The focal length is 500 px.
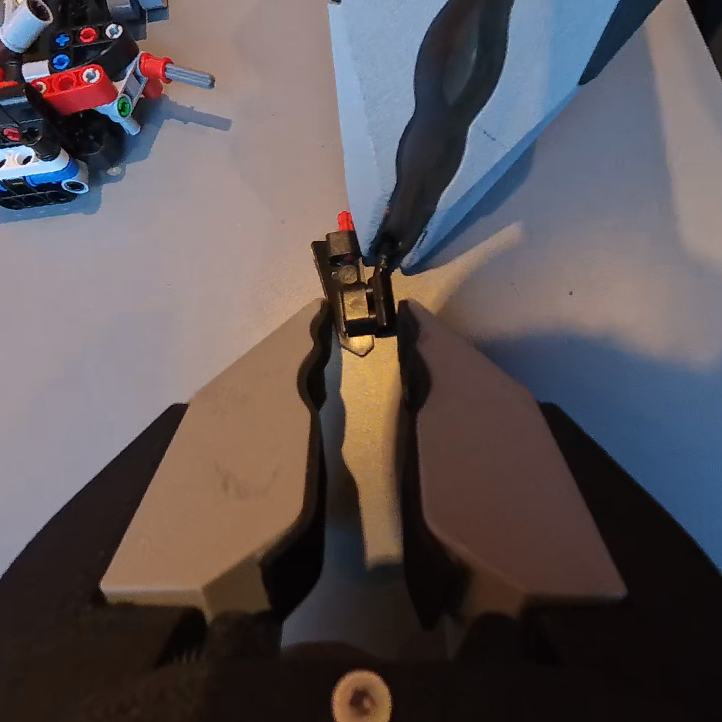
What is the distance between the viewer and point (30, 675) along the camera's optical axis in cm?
5.7

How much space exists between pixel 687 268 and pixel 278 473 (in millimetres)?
142

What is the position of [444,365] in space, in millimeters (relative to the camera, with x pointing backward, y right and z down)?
(-104, 18, 1)

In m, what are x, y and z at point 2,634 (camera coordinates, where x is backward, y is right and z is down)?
(-0.060, -0.042, 0.032)

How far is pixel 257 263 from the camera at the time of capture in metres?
0.161

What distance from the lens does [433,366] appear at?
0.104 m

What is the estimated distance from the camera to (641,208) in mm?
157

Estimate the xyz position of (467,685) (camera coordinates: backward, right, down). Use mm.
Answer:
(-51, 11, 33)

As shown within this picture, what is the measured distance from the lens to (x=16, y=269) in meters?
0.166

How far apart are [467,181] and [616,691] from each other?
11.3cm

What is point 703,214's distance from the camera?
0.155 metres

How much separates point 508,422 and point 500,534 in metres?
0.024

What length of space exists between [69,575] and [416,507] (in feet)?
0.156

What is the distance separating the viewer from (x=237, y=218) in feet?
0.543

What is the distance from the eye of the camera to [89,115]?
0.163 meters

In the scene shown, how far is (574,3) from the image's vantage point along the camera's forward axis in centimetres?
11.1

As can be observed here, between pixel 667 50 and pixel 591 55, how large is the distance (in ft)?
0.263
